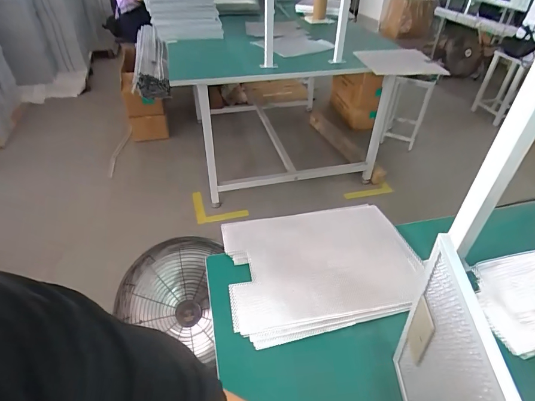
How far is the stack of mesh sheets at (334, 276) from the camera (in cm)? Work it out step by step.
Edges: (229, 288), (422, 262)
Actual size ≈ 35.8 cm
Size in the image = √((422 − 229)² + (288 − 262)²) = 195 px
Focal length ≈ 340 px
Distance = focal length × actual size ÷ size in the image = 340 × 35.8 ÷ 195 = 62.4 cm
